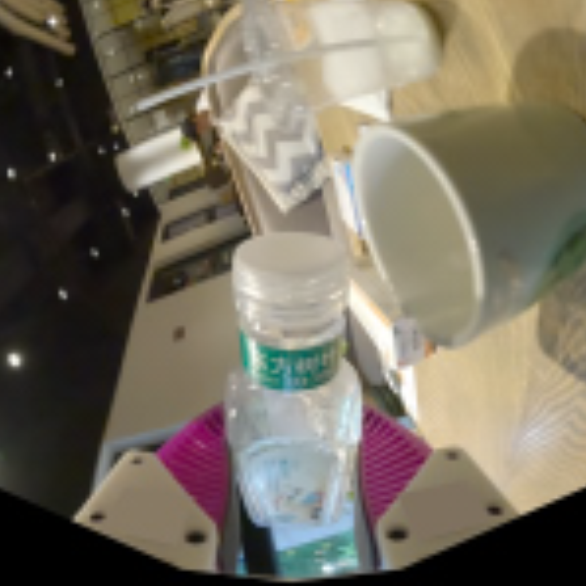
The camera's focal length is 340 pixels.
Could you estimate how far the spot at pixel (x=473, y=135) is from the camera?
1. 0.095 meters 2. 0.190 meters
1.
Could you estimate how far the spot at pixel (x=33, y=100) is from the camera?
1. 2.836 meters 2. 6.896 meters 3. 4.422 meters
1.
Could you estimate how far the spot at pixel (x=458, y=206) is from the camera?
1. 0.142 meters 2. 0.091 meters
2.
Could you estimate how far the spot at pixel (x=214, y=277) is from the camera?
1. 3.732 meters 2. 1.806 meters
1.
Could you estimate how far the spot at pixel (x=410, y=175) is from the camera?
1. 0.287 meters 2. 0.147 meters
2.
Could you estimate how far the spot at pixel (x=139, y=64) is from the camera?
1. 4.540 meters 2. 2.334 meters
1.
